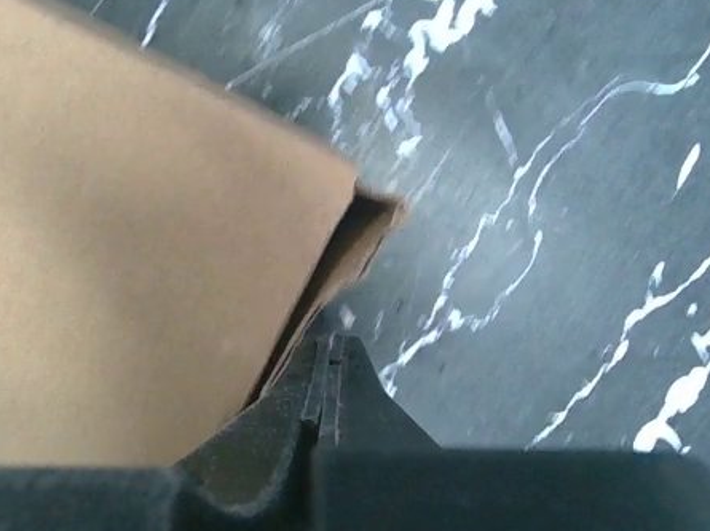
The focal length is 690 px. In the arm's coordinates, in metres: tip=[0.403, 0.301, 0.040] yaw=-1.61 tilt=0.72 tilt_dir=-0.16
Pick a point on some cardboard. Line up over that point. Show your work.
Cardboard: at (24, 243)
Spot straight below the gripper: (324, 328)
Gap right in the picture ≈ -0.046 m
Gap up in the picture ≈ 0.029 m
Picture right, in the arm's axes = (cos(yaw), sin(yaw)) = (cos(-1.61), sin(-1.61)) = (-0.039, -0.999)
Picture up, in the arm's axes = (-sin(yaw), cos(yaw)) = (0.999, -0.039)
Move = gap right × picture right + gap up × picture up = -0.046 × (-0.039, -0.999) + 0.029 × (0.999, -0.039) = (0.031, 0.045) m
Target = tip + move = (0.403, 0.301) + (0.031, 0.045) = (0.434, 0.346) m
Distance to move = √(0.031² + 0.045²) = 0.055 m
Lined up before moving (within 0.02 m)? 0.055 ≥ 0.02, so no
